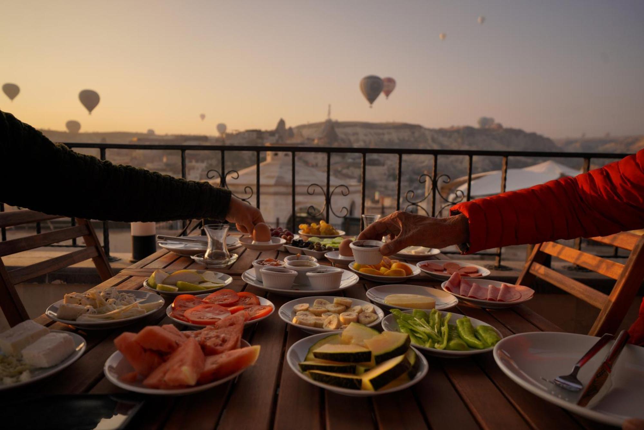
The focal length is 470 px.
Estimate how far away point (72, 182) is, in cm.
94.1
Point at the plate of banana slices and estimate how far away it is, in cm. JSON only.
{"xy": [329, 313], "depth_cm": 74.4}
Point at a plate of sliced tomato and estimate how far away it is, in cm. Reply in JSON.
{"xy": [218, 308], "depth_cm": 73.3}
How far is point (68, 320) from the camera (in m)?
0.692
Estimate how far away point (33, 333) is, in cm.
57.8
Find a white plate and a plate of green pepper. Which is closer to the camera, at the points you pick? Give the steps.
White plate: pixel (125, 367), depth ~ 53.5 cm
Plate of green pepper: pixel (443, 332), depth ~ 67.9 cm
Comparison: 53.5 < 67.9
Closer to the camera: white plate
